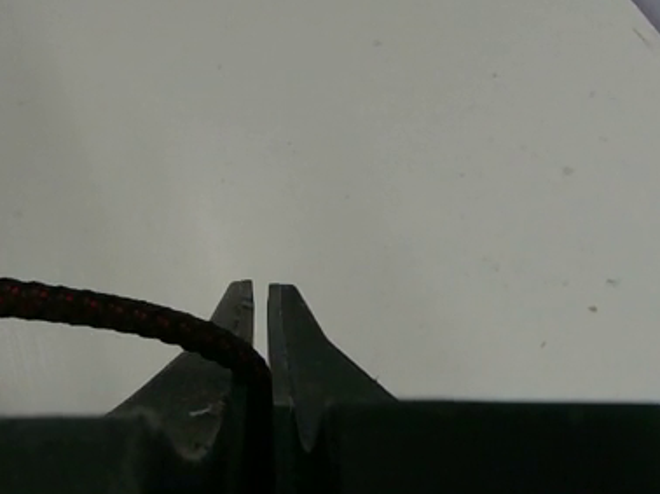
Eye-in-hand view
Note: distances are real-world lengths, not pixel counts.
Going straight from point (x=133, y=110) to point (x=14, y=252) covers 5 inches.
The depth of point (x=618, y=156) is 22 inches.
The camera is separated from point (x=14, y=252) by 18 inches.
